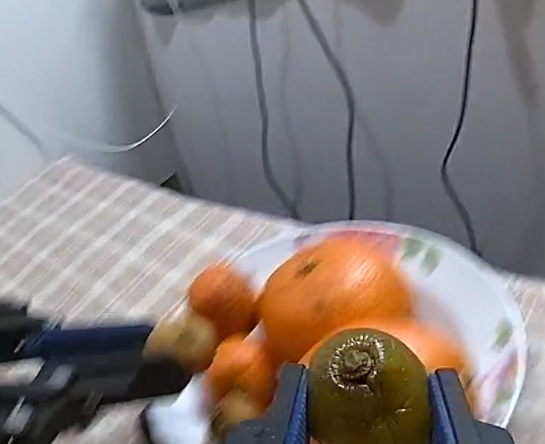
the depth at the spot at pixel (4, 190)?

Approx. 54.0 centimeters.

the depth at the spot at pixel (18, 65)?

Approx. 51.8 centimeters.

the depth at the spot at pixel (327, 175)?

Approx. 58.2 centimeters.

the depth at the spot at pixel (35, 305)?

Approx. 36.5 centimeters.

